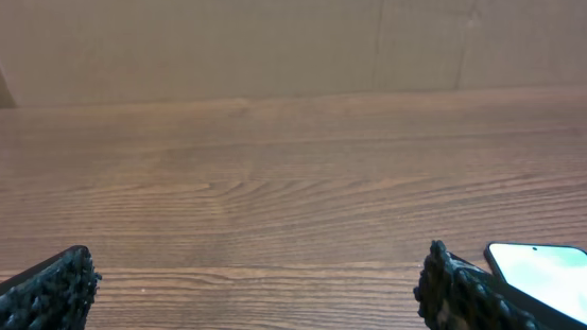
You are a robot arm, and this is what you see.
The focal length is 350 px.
The straight-line distance between the gripper tips and the phone is 291 millimeters.
